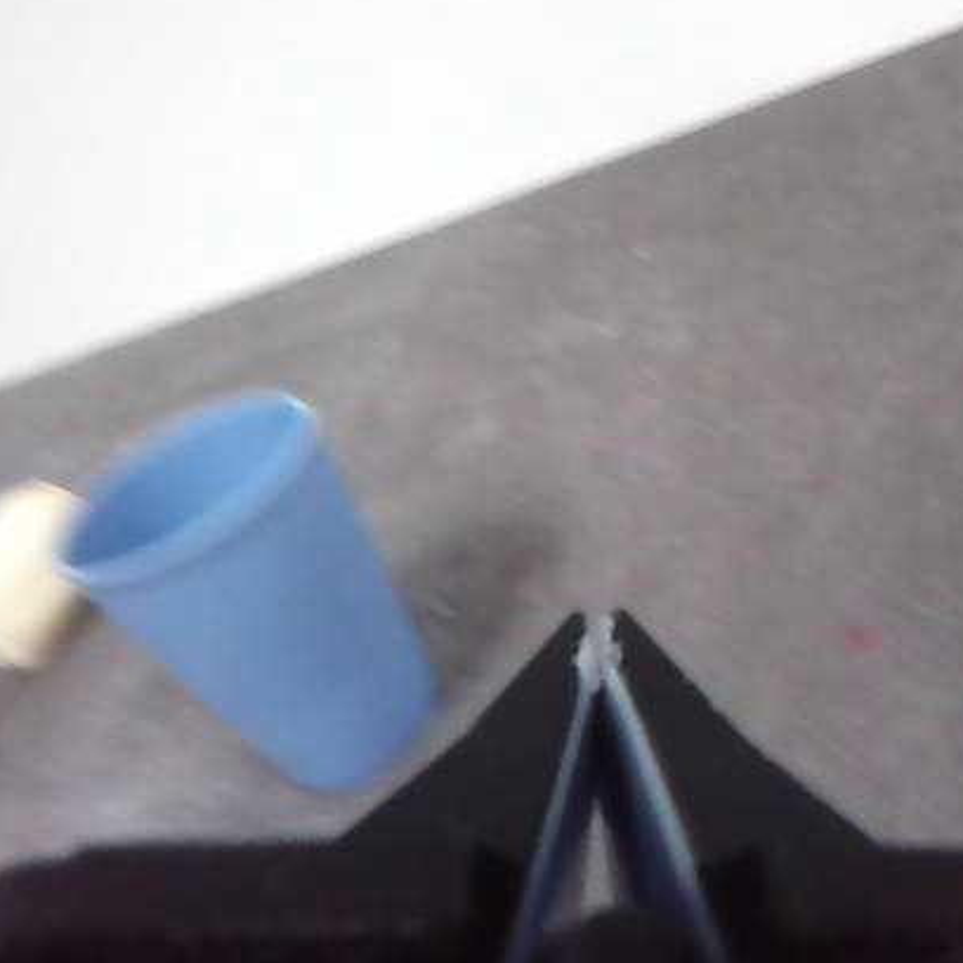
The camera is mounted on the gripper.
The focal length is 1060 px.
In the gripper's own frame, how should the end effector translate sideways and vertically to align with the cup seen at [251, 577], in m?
0.095 m left and 0.070 m down
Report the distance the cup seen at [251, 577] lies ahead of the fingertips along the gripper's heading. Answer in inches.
Roughly 5.6 in
